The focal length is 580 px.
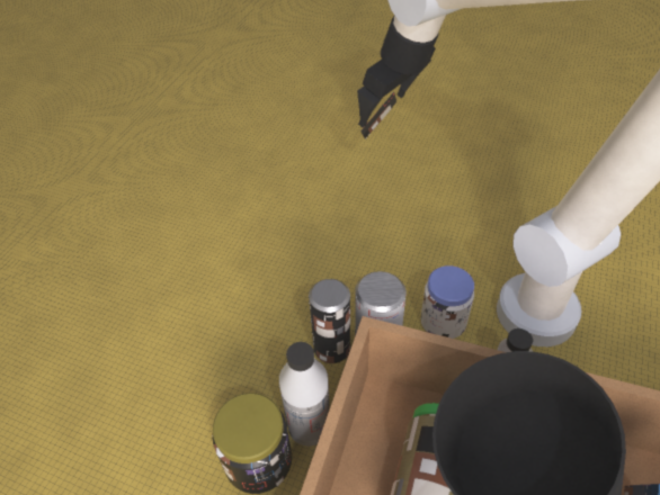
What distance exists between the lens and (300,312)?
2.912 ft

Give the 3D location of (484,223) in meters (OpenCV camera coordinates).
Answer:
(0.264, -0.041, 1.000)

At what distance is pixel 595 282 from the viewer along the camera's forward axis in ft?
2.981

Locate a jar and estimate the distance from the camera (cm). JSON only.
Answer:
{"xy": [252, 442], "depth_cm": 64.4}

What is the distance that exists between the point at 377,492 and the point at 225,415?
208 mm

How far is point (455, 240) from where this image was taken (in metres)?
0.976

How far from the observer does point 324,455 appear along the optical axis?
618 millimetres

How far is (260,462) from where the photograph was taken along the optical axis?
0.647m

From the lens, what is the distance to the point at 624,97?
4.031ft

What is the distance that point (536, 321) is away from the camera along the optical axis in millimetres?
823

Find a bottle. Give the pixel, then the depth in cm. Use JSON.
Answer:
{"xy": [304, 394], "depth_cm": 65.1}

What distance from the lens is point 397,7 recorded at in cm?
79.5

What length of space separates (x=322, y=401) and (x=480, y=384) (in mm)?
180

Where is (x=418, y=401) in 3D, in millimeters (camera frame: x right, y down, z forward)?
(118, 206, 782)
